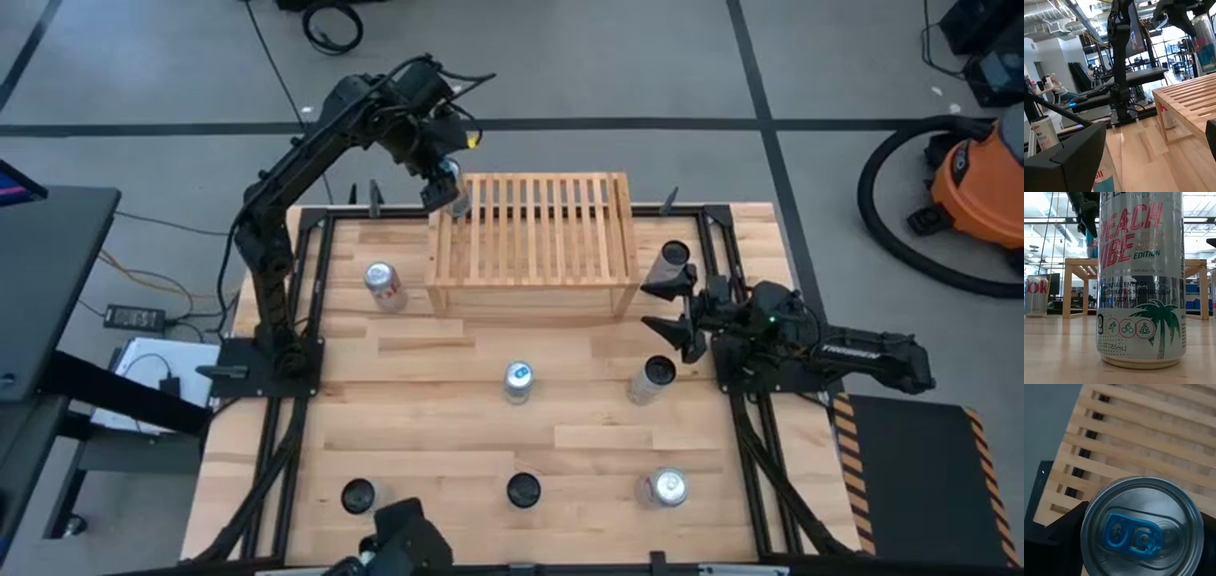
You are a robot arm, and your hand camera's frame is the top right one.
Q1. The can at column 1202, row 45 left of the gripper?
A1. No.

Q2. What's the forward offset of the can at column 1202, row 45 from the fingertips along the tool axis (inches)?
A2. Approximately 13.4 inches.

